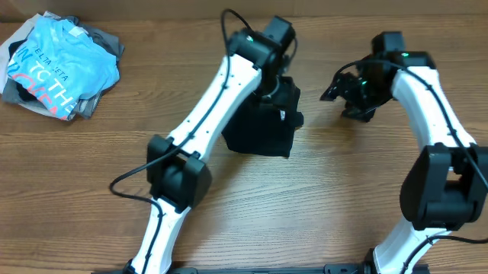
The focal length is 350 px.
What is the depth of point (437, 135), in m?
0.486
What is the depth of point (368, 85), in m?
0.730
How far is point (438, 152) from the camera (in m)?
0.462
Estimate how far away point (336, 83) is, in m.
0.780
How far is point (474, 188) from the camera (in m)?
0.471
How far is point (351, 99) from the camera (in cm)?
76.4
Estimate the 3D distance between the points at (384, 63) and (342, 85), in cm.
14.6
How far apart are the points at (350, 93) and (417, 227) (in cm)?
34.2
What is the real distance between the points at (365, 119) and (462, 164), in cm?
31.2
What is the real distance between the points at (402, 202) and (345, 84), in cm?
31.5
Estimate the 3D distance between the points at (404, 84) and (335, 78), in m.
0.222
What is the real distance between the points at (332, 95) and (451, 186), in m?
0.338
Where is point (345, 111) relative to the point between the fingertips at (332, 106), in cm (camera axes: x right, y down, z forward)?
3.5, 1.3, 0.2
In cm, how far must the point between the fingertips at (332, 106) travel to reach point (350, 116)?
5.2
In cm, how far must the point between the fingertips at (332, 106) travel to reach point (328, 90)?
5.5
